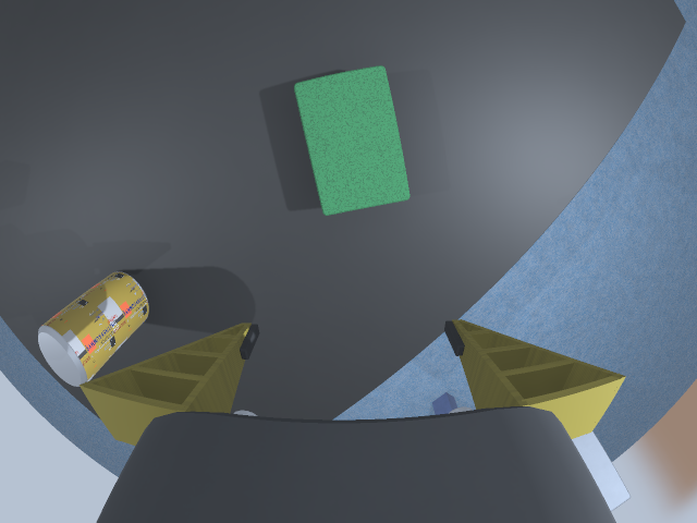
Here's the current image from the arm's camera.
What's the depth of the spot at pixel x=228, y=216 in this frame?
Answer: Maybe 24.5 cm.
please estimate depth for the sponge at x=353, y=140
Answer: It's roughly 19.3 cm from the lens.
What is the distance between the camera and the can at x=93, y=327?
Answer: Its depth is about 19.4 cm.
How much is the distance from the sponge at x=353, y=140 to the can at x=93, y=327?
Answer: Looks like 26.4 cm.
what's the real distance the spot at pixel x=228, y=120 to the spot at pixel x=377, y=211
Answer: It's about 14.5 cm.
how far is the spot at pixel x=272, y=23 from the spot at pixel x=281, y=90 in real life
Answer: About 6.1 cm, straight-line.
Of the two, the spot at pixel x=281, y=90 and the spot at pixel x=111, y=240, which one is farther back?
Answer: Farther: the spot at pixel x=111, y=240
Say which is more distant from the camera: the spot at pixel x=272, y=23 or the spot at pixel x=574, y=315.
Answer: That would be the spot at pixel x=574, y=315.
